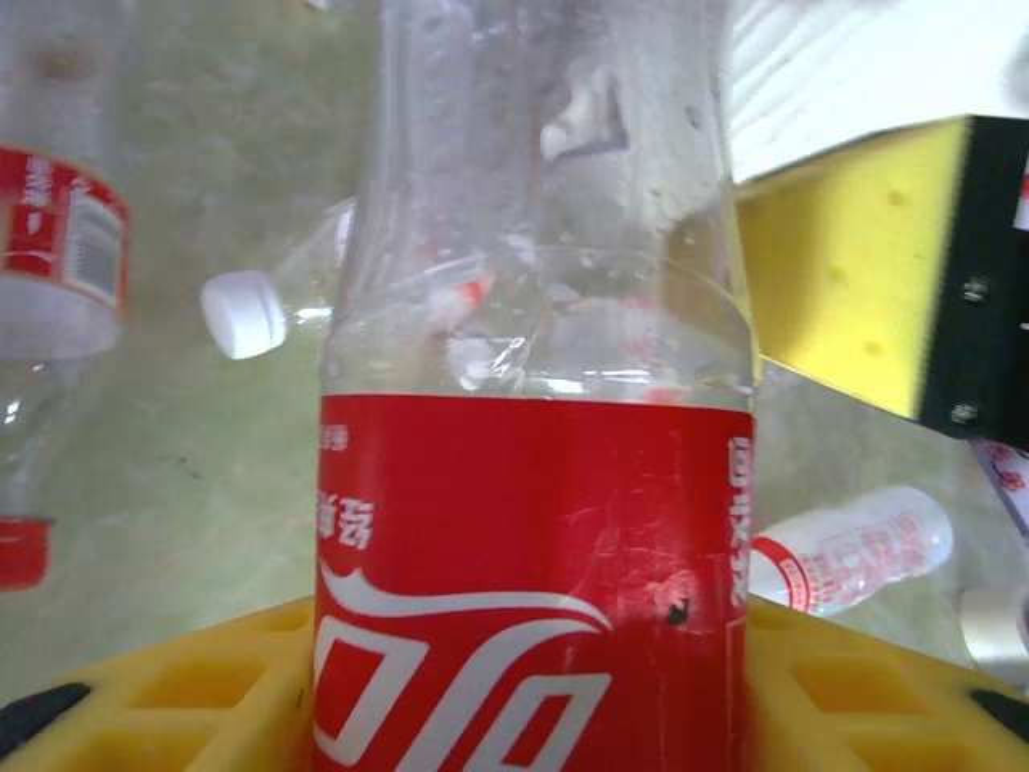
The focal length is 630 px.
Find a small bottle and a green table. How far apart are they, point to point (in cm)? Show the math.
Small bottle: pixel (852, 555), depth: about 33.4 cm
Green table: pixel (193, 483), depth: about 23.7 cm
Gap in the image plane: about 30.6 cm
Depth gap = 33.4 - 23.7 = 9.7 cm
Distance = sqrt(gap in the image plane^2 + depth gap^2) = sqrt(30.6^2 + 9.7^2) = 32.1 cm
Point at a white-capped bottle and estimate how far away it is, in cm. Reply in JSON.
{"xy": [266, 306], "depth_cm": 23.0}
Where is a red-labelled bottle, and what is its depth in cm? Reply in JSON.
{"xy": [57, 242], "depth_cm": 18.8}
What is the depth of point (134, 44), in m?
0.293
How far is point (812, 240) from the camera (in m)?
0.113
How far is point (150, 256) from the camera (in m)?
0.260
